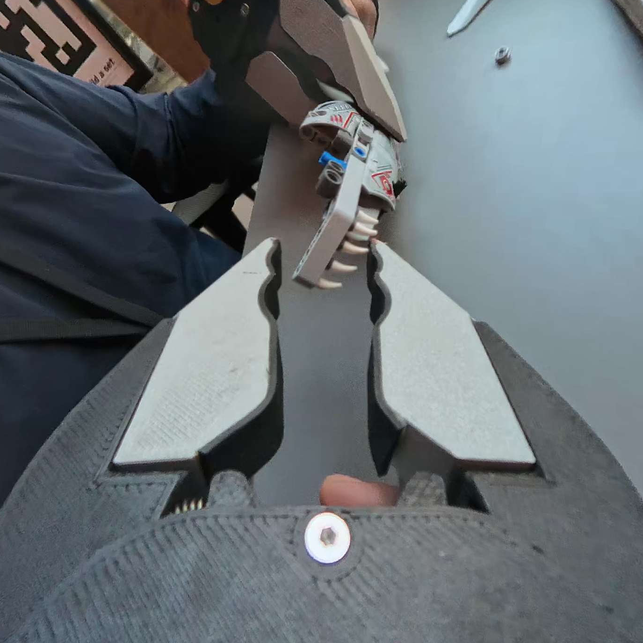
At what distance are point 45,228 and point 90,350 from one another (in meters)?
0.101

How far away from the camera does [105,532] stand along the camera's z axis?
0.058m

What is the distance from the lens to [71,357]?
0.898 feet

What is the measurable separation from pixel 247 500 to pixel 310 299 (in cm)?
15.8

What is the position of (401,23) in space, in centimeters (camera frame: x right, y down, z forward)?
(6.1, -22.7, 25.8)

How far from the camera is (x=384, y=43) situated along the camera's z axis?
263 millimetres

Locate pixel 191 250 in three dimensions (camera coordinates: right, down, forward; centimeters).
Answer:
(-12.8, -7.3, 36.4)

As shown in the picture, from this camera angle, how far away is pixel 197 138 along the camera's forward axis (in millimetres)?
398

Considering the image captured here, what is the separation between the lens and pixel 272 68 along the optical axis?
0.199m

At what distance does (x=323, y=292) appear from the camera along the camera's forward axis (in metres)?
0.209

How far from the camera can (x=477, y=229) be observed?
16.4cm

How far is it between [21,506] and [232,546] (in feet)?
0.112

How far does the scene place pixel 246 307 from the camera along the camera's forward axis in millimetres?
98

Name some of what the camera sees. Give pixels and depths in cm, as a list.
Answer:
- desk [557,219]: 14.4 cm
